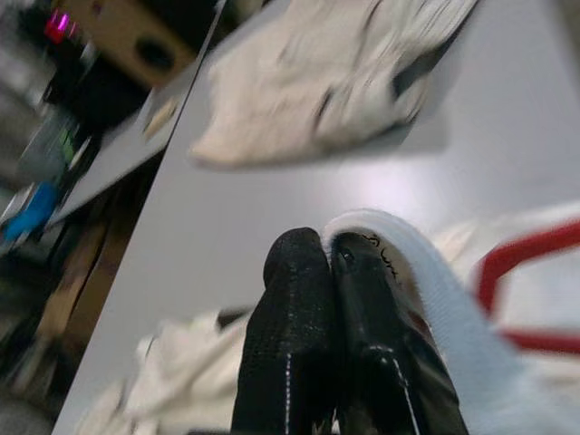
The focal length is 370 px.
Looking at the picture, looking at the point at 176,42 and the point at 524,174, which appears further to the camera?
the point at 176,42

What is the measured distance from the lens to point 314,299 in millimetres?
65

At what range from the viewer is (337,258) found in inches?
3.08

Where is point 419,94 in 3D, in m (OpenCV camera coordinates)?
(0.129, -0.126, 0.369)

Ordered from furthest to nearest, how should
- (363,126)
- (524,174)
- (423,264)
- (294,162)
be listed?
(294,162), (363,126), (524,174), (423,264)

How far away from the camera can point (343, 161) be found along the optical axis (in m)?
0.405

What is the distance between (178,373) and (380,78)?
0.335m

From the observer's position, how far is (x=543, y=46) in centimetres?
30.7

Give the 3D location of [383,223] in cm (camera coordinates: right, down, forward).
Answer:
(2.1, 0.1, 8.5)

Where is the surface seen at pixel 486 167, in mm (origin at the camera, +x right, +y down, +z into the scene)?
(155, -41, 291)

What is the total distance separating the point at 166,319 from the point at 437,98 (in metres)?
0.424

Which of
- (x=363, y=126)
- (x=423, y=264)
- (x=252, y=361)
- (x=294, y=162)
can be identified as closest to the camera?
(x=252, y=361)

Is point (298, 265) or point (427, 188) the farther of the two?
point (427, 188)

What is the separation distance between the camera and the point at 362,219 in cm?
8.9

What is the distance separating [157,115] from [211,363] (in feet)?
2.480

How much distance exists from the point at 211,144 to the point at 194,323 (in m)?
0.313

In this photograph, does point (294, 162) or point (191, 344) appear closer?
point (191, 344)

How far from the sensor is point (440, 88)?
0.361m

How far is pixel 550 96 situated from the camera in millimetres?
282

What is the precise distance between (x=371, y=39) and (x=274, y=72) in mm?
159

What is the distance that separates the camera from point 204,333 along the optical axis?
404 millimetres

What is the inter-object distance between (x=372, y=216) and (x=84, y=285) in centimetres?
128.4

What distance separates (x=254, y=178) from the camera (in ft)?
1.678
